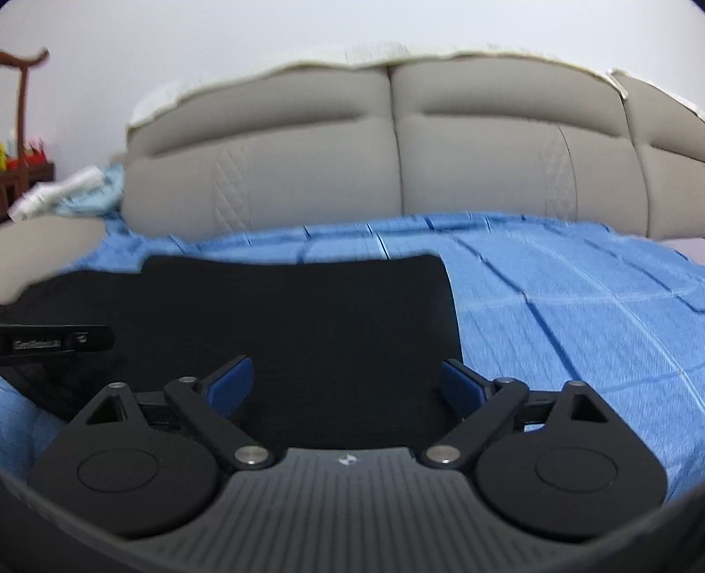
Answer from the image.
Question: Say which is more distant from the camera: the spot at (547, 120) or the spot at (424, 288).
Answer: The spot at (547, 120).

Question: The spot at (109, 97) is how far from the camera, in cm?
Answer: Approximately 82.5 cm.

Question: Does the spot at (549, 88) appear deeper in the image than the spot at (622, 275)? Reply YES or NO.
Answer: YES.

